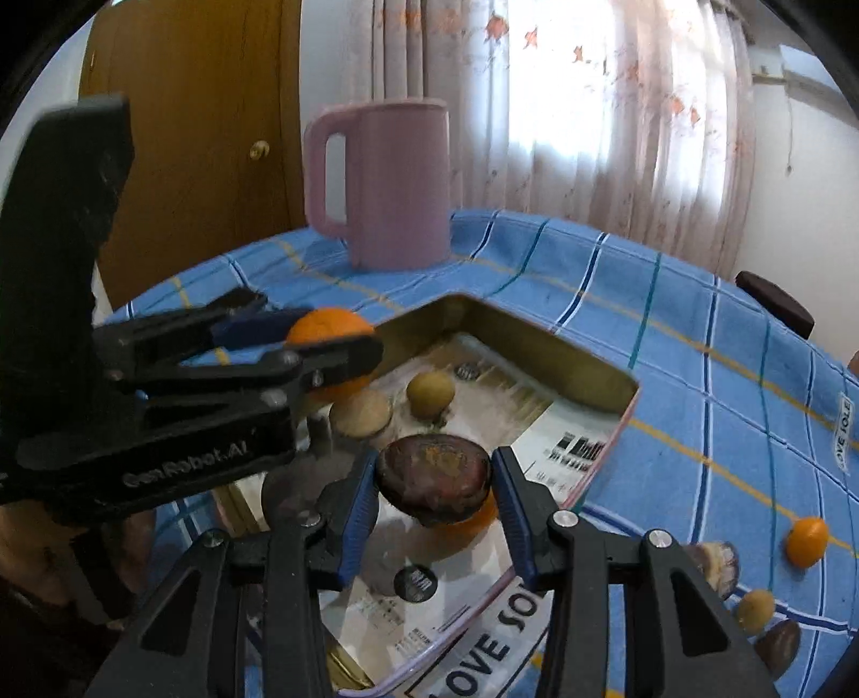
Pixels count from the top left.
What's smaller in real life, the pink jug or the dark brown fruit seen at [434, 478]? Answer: dark brown fruit
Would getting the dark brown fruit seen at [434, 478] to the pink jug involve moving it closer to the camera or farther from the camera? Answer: farther
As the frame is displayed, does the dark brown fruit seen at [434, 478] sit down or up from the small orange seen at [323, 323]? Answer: down
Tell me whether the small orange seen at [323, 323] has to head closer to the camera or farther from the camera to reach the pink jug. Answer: farther
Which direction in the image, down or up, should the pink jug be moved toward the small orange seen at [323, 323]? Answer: down
